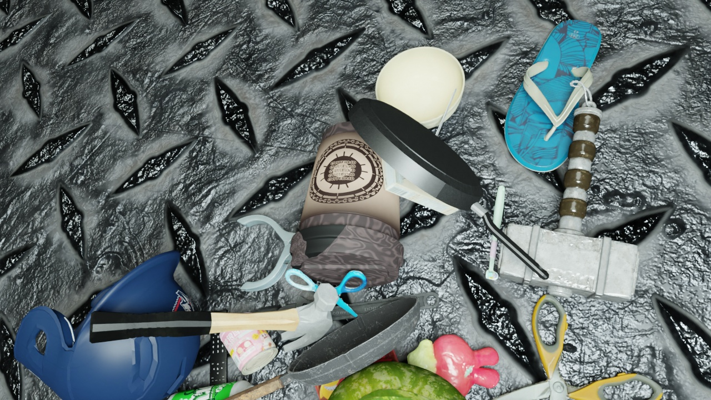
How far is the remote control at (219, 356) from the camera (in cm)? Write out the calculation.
Edges: (218, 333), (217, 384)
True span across the view ≈ 8.6 cm
Apparent span = √((218 - 217)² + (384 - 333)²) = 51 px
Focal length ≈ 510 px
Depth = focal length × true span / apparent span = 510 × 8.6 / 51 = 86.0 cm
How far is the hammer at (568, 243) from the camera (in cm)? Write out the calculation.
Edges: (582, 100), (582, 295)
True span across the view ≈ 28.6 cm
Apparent span = 295 - 100 = 195 px
Depth = focal length × true span / apparent span = 510 × 28.6 / 195 = 74.8 cm
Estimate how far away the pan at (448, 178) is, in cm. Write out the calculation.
Edges: (366, 142), (548, 273)
True span across the view ≈ 31.1 cm
Apparent span = √((548 - 366)² + (273 - 142)²) = 224 px
Depth = focal length × true span / apparent span = 510 × 31.1 / 224 = 70.8 cm
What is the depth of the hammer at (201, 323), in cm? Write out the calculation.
Edges: (90, 336), (335, 306)
True span across the view ≈ 34.8 cm
Apparent span = √((335 - 90)² + (336 - 306)²) = 247 px
Depth = focal length × true span / apparent span = 510 × 34.8 / 247 = 71.9 cm
